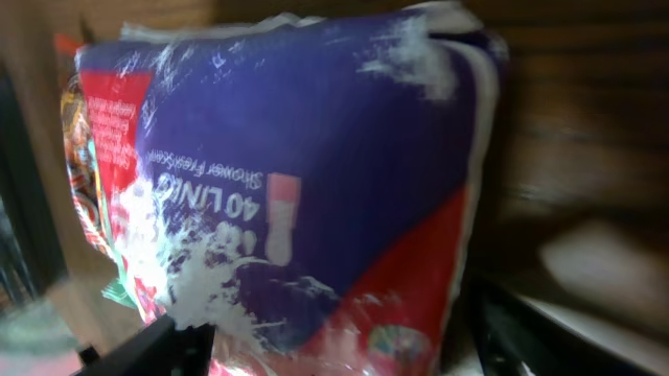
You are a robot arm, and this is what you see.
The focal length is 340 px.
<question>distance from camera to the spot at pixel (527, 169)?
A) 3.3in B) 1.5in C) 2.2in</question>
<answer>A) 3.3in</answer>
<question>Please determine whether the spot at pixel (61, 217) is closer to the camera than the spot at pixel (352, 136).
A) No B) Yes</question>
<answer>A) No</answer>
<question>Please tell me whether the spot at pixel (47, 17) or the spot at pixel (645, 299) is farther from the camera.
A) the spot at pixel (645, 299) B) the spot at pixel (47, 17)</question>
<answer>B) the spot at pixel (47, 17)</answer>
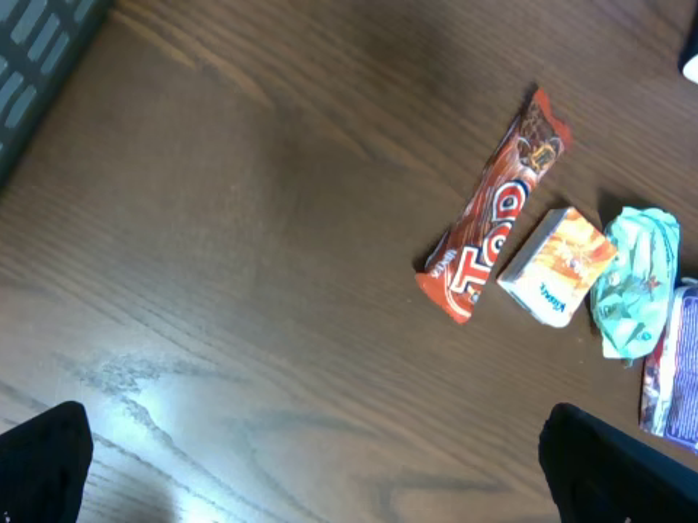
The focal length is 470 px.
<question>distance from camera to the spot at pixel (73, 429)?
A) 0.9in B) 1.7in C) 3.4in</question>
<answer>C) 3.4in</answer>
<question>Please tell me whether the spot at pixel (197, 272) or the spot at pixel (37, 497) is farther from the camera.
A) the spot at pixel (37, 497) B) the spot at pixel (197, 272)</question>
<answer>B) the spot at pixel (197, 272)</answer>
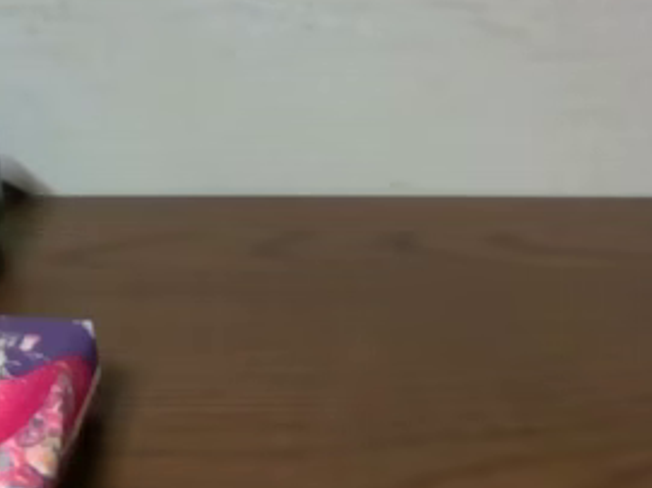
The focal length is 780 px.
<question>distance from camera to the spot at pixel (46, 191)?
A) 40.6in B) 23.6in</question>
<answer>B) 23.6in</answer>
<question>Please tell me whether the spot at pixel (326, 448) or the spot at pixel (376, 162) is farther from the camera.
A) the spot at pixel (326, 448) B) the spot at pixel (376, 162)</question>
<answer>B) the spot at pixel (376, 162)</answer>
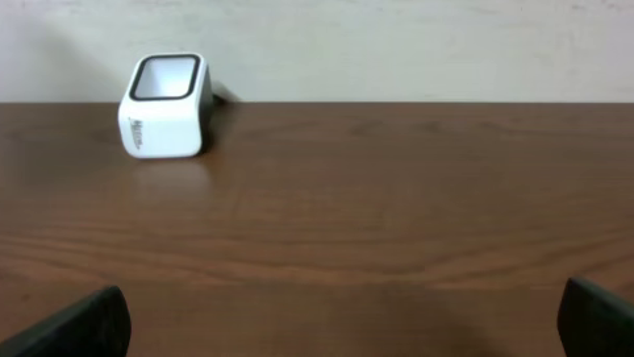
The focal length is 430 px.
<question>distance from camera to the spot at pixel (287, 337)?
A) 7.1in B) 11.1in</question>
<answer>B) 11.1in</answer>
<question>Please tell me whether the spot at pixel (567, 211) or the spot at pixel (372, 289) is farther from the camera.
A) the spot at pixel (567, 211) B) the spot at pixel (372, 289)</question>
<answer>A) the spot at pixel (567, 211)</answer>
